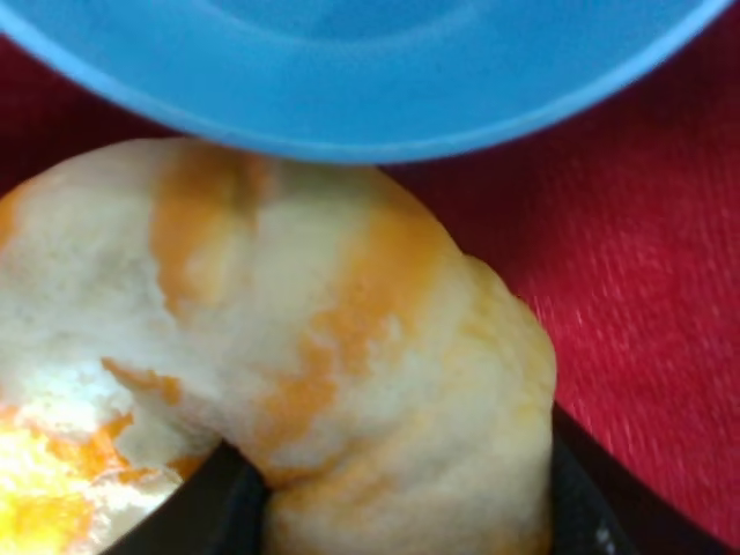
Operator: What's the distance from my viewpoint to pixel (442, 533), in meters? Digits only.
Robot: 0.089
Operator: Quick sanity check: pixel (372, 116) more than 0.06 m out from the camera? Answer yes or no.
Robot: yes
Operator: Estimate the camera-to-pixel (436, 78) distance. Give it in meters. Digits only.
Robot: 0.114
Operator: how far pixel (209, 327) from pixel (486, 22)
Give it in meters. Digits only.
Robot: 0.076
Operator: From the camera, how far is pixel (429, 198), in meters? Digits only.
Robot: 0.147
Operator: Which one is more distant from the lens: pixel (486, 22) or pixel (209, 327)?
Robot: pixel (486, 22)
